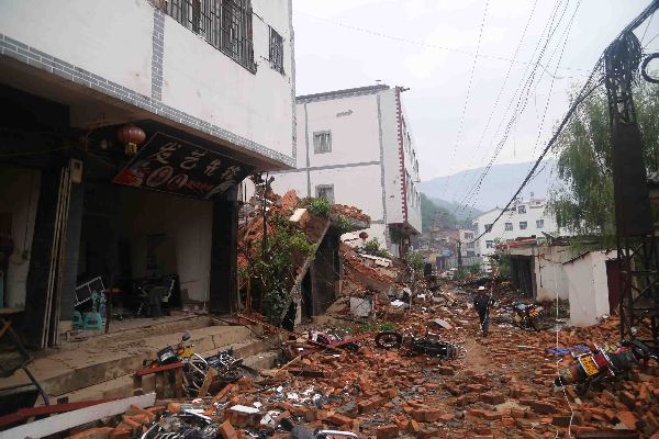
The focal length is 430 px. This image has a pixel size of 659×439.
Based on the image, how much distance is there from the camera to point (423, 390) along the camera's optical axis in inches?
297

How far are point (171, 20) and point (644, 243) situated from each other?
10.9 meters

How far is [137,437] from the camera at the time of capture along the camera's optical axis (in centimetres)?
481

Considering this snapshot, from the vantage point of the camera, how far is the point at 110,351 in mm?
6816

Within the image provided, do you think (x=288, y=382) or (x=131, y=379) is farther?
(x=288, y=382)

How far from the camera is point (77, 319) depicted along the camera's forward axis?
8031 millimetres

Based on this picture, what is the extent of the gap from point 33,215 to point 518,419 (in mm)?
7803

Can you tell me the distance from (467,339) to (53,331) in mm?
11001

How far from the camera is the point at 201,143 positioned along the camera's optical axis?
859 centimetres

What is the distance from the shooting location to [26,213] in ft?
22.3

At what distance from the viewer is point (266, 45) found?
999 cm

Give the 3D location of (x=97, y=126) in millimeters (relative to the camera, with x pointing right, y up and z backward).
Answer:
(-3771, 1507, -6941)

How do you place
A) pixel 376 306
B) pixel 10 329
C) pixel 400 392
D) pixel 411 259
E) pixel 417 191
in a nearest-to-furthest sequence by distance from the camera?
pixel 10 329, pixel 400 392, pixel 376 306, pixel 411 259, pixel 417 191

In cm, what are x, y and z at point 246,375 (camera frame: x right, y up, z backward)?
(-144, -273, -745)

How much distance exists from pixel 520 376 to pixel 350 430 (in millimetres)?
4638

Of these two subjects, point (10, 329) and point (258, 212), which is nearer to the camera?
point (10, 329)

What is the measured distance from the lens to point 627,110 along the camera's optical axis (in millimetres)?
10039

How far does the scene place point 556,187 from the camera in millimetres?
22328

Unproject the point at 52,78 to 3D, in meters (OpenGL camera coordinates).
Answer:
(-3.47, 1.77, -5.35)

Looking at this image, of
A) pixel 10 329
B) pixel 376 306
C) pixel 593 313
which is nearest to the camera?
pixel 10 329

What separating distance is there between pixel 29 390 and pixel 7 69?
3887 millimetres

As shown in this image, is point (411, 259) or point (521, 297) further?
point (411, 259)

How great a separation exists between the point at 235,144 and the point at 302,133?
2113 centimetres
